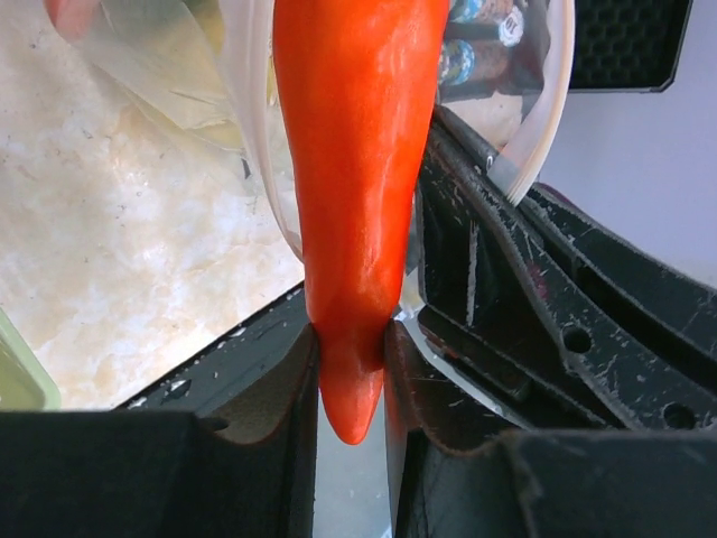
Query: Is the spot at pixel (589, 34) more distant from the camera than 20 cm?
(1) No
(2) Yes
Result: 2
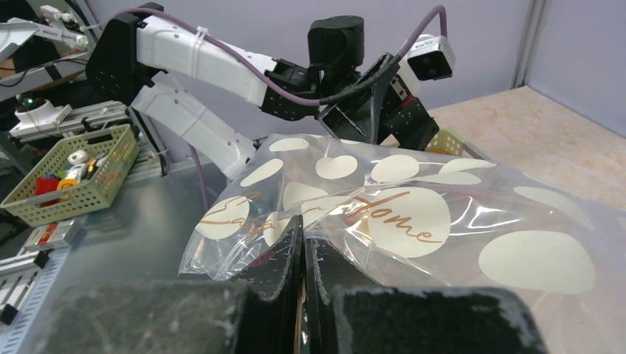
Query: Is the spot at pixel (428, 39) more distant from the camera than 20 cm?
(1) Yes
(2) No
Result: 1
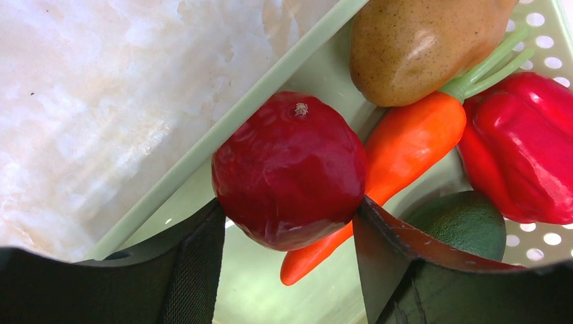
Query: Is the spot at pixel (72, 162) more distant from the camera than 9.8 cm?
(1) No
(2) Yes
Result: 2
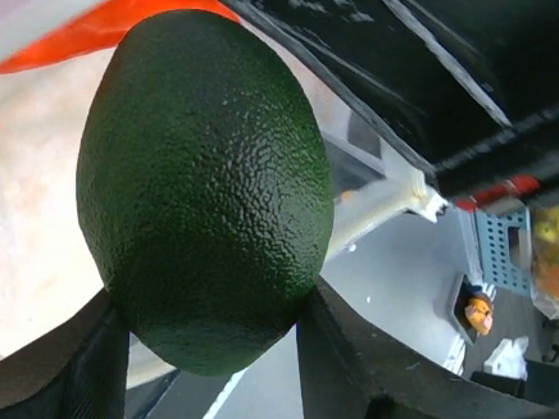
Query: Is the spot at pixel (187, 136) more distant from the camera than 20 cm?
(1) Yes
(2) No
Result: 2
